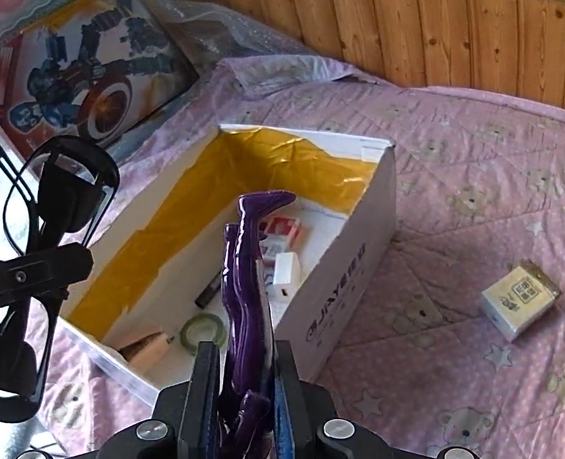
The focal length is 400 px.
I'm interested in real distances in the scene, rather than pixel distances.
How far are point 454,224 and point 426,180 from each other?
0.090 meters

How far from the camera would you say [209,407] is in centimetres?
8.6

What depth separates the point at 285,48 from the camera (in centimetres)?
80.5

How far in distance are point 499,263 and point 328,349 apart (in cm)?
21.3

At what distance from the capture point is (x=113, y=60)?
76.1 cm

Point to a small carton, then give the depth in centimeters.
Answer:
(520, 299), 32.3 centimeters

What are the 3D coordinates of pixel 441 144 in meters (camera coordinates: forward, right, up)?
(0.566, 0.245, 0.130)

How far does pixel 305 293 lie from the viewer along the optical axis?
10.52 inches

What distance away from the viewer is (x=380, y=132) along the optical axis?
621 millimetres

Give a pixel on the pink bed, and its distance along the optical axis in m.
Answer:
(532, 184), 0.466 m

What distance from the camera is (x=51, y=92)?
2.269ft

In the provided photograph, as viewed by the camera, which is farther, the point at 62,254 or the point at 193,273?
the point at 193,273

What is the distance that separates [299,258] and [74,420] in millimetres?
311

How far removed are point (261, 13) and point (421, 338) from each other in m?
0.777

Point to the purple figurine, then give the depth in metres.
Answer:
[243,339], 0.104 metres

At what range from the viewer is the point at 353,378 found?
0.333 m

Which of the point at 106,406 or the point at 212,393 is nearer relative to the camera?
the point at 212,393

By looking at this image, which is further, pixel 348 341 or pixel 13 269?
pixel 348 341

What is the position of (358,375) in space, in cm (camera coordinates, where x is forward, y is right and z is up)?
(33.4, 7.1, -12.9)

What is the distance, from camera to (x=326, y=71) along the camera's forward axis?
30.86 inches
